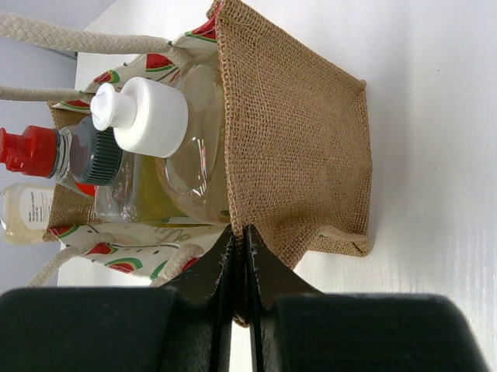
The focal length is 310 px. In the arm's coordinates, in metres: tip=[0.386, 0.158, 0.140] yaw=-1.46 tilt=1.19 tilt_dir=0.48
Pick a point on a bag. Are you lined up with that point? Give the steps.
Bag: at (297, 151)
Going straight down, the gripper lands at: (347, 234)
Offset right in the image: about 0.022 m (as if seen from straight overhead; perspective puts the point's pixel left of the landing spot)
Offset up in the image: about 0.040 m
Image right, in the arm's axes = (cos(yaw), sin(yaw)) = (cos(-1.46), sin(-1.46)) = (0.111, -0.994)
Image up, in the arm's axes = (-sin(yaw), cos(yaw)) = (0.994, 0.111)
Move = offset right * image right + offset up * image up = 0.022 * (0.111, -0.994) + 0.040 * (0.994, 0.111) = (0.042, -0.017) m
New position = tip + move = (0.386, 0.158) + (0.042, -0.017) = (0.428, 0.141) m
Length of the move = sqrt(0.042^2 + (-0.017)^2) = 0.045 m
Lined up (within 0.02 m)? 0.045 >= 0.02, so no
